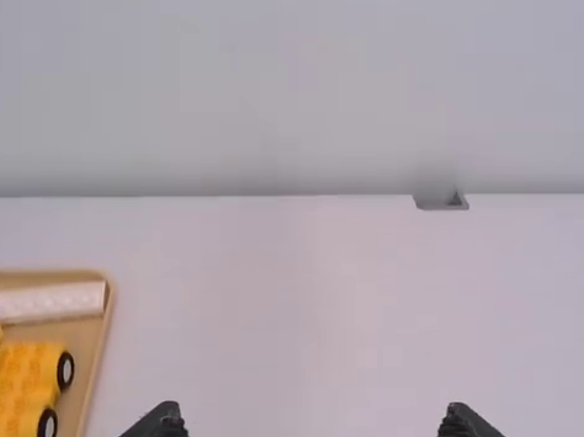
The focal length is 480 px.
Operator: Which direction should the gripper move sideways to line up with the wooden tray @ [86, 350]?
Robot: left
Operator: Assuming the yellow wheeled block @ [22, 387] does not move, does the gripper need to slide leftward to line up with it?
Robot: Yes
